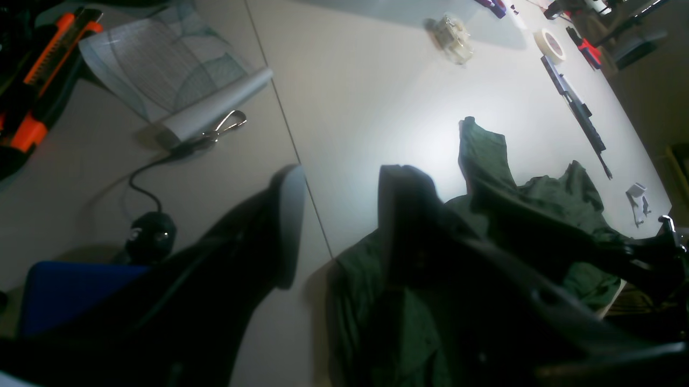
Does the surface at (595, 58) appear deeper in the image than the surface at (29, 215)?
yes

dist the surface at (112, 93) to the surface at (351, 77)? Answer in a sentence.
The segment joining the surface at (112, 93) and the surface at (351, 77) has a length of 10.0in.

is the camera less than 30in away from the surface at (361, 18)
yes

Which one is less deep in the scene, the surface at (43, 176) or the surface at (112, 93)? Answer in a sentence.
Between the surface at (112, 93) and the surface at (43, 176), the nearer to the camera turns out to be the surface at (43, 176).

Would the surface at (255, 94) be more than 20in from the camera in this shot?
no

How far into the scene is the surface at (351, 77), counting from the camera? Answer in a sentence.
The camera sees the surface at (351, 77) at a depth of 15.0in.

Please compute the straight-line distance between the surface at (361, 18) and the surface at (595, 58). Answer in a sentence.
The real-world distance between the surface at (361, 18) and the surface at (595, 58) is approximately 44.5in.

